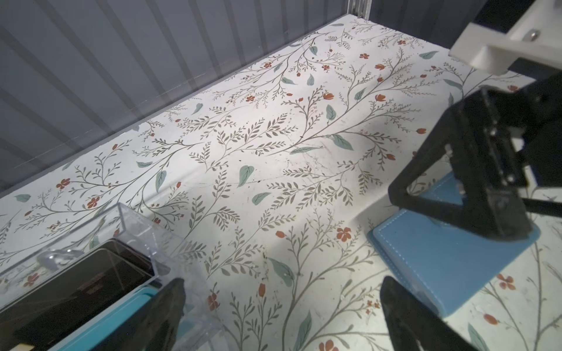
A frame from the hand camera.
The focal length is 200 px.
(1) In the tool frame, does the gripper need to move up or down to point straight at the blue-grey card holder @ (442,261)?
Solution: Down.
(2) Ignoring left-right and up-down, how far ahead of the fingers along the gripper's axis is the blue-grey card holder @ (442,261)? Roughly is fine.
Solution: 4 centimetres.
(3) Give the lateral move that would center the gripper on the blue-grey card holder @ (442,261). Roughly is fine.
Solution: Right 12 centimetres.
